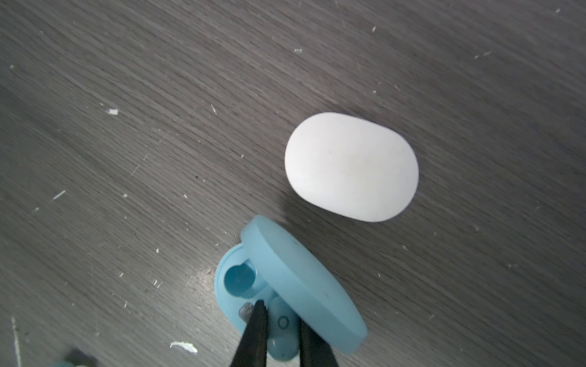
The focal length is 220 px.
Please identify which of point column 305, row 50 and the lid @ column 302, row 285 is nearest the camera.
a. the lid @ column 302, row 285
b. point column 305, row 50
a
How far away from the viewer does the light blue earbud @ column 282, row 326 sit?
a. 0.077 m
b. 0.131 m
a
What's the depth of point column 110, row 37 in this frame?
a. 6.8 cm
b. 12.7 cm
b
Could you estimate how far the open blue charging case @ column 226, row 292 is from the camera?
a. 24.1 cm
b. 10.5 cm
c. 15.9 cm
b
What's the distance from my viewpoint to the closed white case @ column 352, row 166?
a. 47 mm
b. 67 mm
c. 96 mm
c
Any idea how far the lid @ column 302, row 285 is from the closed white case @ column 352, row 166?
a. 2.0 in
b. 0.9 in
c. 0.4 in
a
